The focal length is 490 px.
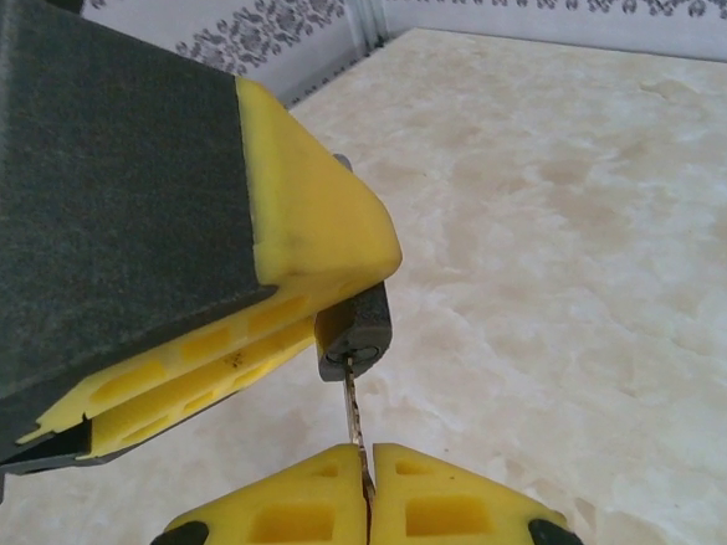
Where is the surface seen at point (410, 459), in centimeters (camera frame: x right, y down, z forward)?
(0.8, 3.2, 8.1)

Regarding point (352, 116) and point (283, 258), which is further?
point (352, 116)

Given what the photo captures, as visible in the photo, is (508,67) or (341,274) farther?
(508,67)

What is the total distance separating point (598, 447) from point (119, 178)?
0.261 meters

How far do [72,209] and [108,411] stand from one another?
51 millimetres

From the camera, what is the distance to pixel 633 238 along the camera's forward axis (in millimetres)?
336

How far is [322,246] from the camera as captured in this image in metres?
0.073

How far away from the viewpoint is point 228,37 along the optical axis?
611 mm

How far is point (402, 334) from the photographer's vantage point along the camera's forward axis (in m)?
0.329

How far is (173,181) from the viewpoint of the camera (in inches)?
2.51

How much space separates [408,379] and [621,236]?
180 millimetres

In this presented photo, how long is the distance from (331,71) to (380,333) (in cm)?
71.5

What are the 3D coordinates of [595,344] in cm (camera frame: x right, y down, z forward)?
(13.7, 4.3, 28.8)

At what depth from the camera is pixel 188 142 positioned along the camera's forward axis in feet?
0.220

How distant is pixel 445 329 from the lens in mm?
322

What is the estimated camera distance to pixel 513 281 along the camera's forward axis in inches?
13.24
